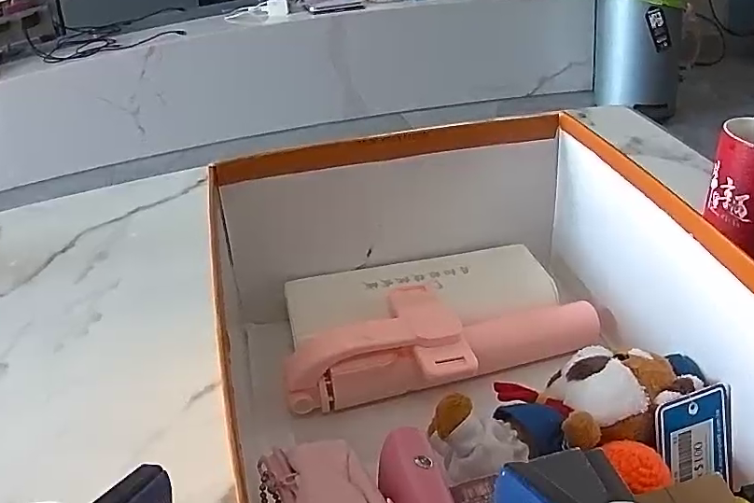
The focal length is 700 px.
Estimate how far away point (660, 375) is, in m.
0.282
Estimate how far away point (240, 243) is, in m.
0.400
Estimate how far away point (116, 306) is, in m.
0.480
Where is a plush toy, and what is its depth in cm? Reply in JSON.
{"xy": [602, 396], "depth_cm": 27.6}
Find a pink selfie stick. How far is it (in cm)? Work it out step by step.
Location: (415, 349)
Edges: (284, 369), (542, 307)
Span in the image = sqrt((542 - 284)**2 + (369 - 307)**2) = 265 px
True span ~ 14.7 cm
Depth = focal length * true span / span in the image = 700 * 14.7 / 265 = 38.8 cm
